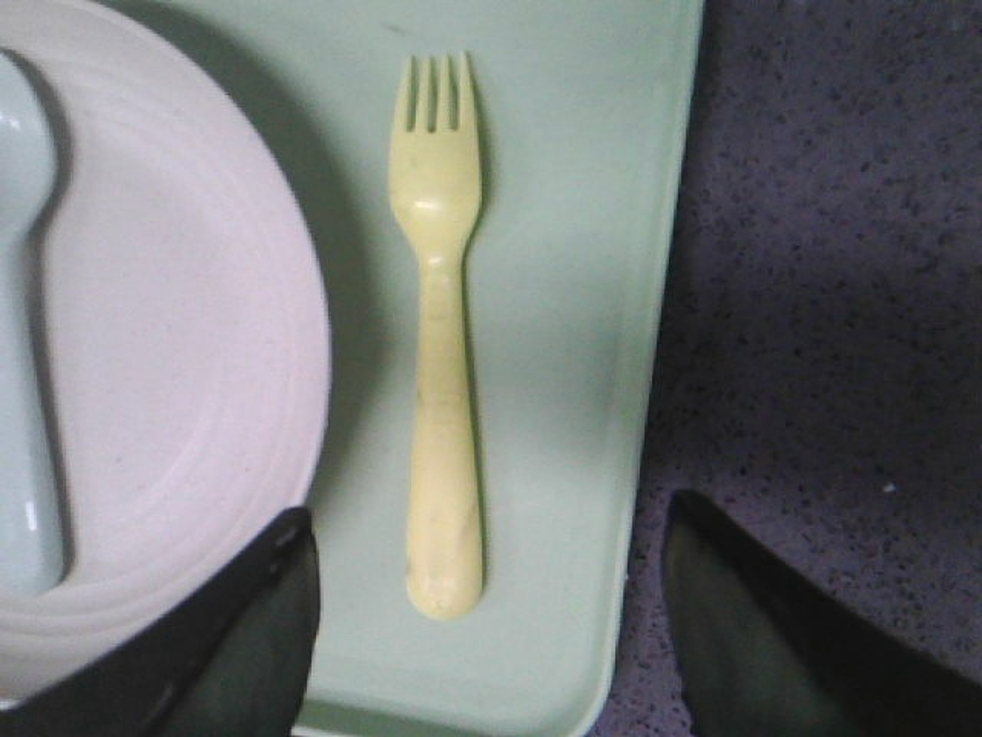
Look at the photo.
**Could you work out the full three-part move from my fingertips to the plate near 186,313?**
Head 3.6 in left, 0.1 in up and 4.4 in forward.

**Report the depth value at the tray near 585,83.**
8.2 in from the camera.

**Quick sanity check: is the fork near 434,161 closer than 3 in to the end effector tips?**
no

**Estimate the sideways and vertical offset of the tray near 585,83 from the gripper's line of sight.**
0.9 in right and 2.6 in up should do it.

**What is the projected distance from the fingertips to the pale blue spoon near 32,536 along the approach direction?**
3.5 in ahead.

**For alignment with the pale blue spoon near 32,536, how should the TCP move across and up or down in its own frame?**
To line the gripper up with the pale blue spoon near 32,536 in its own frame, it should move 5.3 in left and 2.2 in down.

